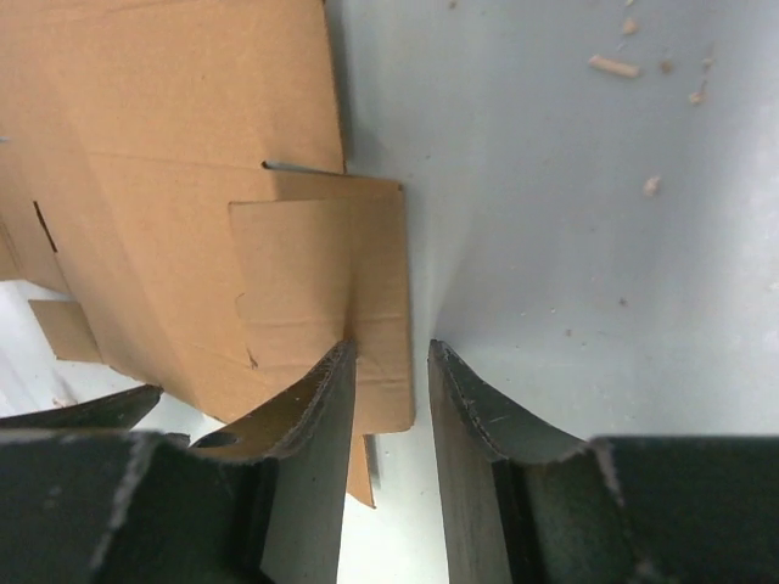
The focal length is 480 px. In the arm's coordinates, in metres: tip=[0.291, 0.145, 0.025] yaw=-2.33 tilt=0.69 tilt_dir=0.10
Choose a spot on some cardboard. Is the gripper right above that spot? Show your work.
Cardboard: at (147, 110)
Where the gripper would land: (403, 338)
Offset right in the picture ≈ -0.106 m
Offset up in the picture ≈ 0.066 m
Picture right, in the arm's axes = (cos(yaw), sin(yaw)) = (cos(-2.33), sin(-2.33)) = (-0.688, -0.725)
Picture up, in the arm's axes = (-sin(yaw), cos(yaw)) = (0.725, -0.688)
Move = offset right · picture right + offset up · picture up = -0.106 · (-0.688, -0.725) + 0.066 · (0.725, -0.688) = (0.121, 0.031) m
New position = tip + move = (0.291, 0.145) + (0.121, 0.031) = (0.412, 0.176) m
Length of the move = √(0.121² + 0.031²) = 0.125 m
Lined up (within 0.02 m)? 0.125 ≥ 0.02, so no
